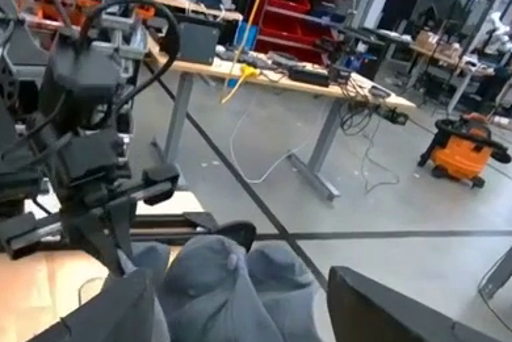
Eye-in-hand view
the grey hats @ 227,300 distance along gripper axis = 26.8 centimeters.
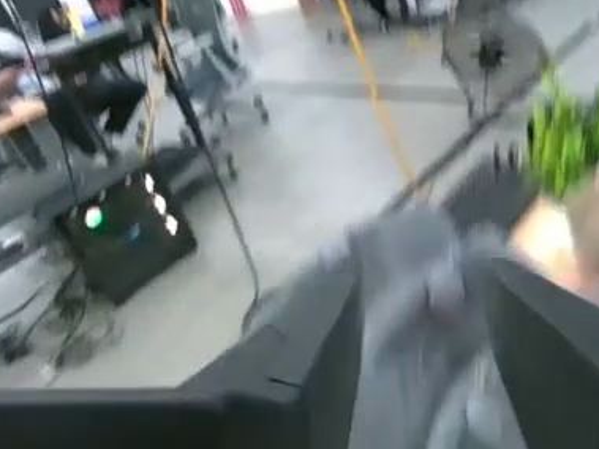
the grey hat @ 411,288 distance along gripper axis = 8.1 centimeters.
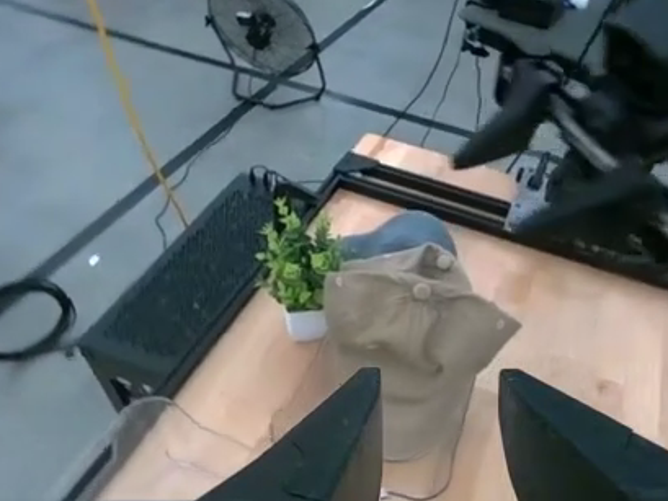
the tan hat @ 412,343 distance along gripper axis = 33.1 centimeters.
